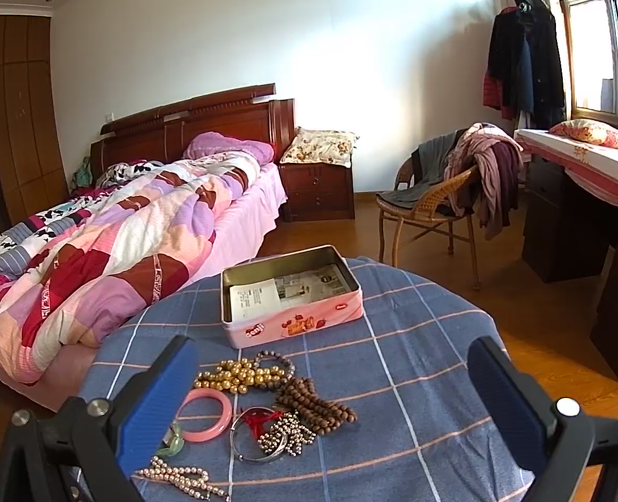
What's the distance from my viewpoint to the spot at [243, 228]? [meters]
1.530 meters
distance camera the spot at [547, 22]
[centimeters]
127.7 centimeters
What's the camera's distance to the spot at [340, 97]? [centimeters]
236.4 centimeters
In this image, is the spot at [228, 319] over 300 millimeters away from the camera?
yes
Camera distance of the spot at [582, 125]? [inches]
38.2 inches
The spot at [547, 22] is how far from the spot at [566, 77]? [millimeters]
510 millimeters
